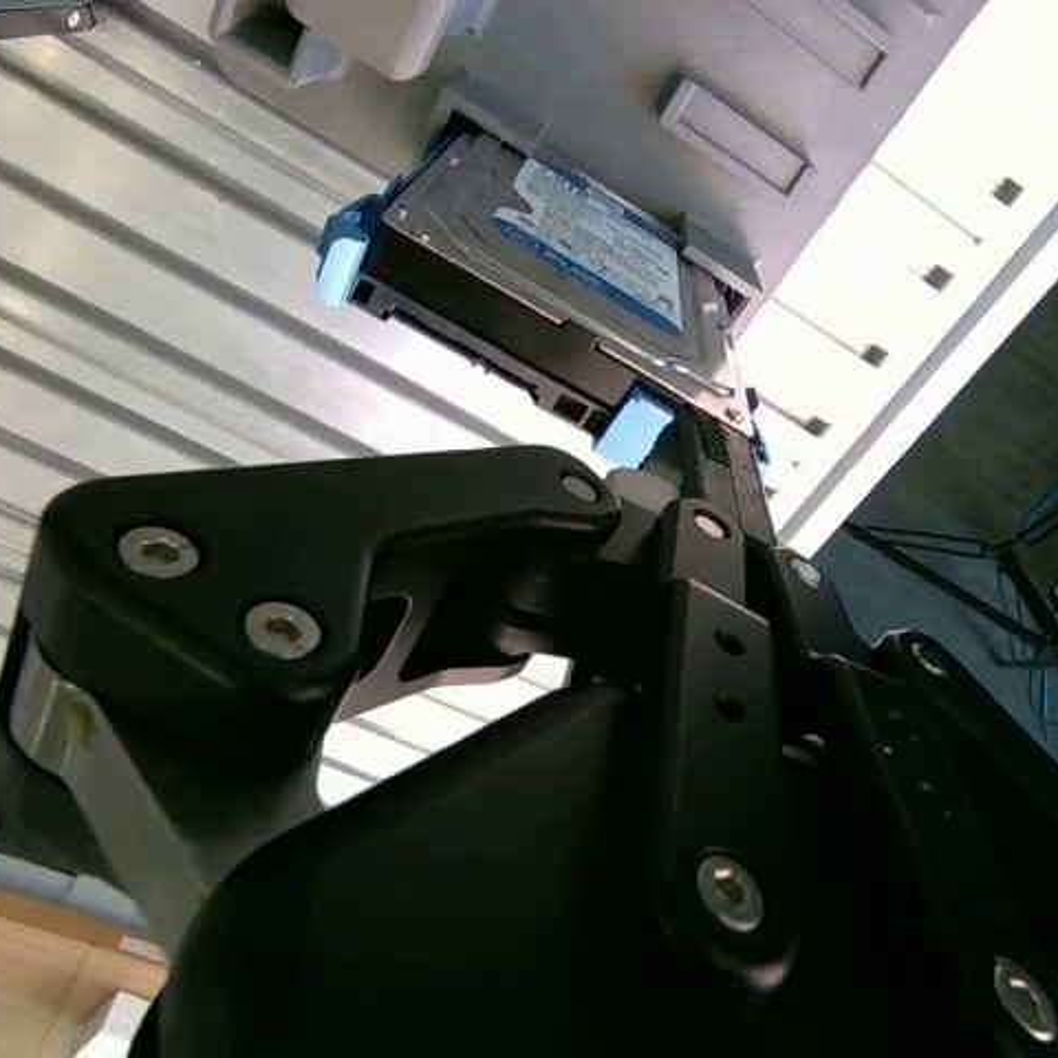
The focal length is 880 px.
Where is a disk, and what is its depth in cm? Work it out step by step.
Position in the image: (565, 245)
Edges: (395, 198), (740, 385)
Apparent size = sqrt((740 - 395)**2 + (385 - 198)**2) = 392 px
True size ~ 9.7 cm
Distance from the camera = focal length * true size / apparent size = 880 * 9.7 / 392 = 21.8 cm
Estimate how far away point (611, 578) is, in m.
0.113
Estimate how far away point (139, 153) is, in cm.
32.6
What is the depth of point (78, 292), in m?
0.355
